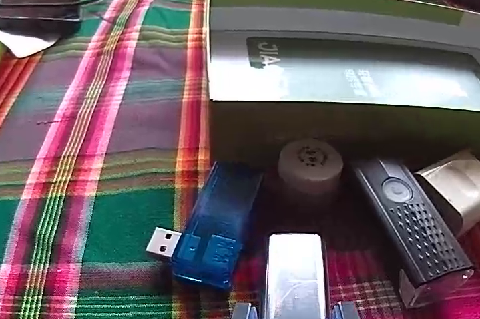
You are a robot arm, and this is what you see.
Input: If a cloth is pulled across the picture starting from the right edge, which gets covered first: the black remote or the round white disc?
Output: The black remote.
Input: Measuring horizontal pixel position from the image's left edge, is the phone nearer to that edge than the black remote?
Output: Yes.
Input: Placing cropped thumbnails of the round white disc and the phone side by side in their original left-to-right order, which would be at the right end, the phone or the round white disc?
Output: The round white disc.
Input: If someone viewed this photo upside down, would the round white disc look higher than the black remote to them?
Output: No.
